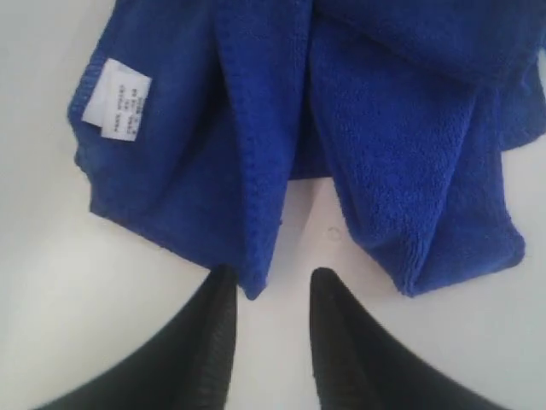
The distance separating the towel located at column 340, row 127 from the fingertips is 7.1 centimetres.
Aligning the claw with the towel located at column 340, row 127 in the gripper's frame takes 2.7 centimetres right and 3.8 centimetres up.
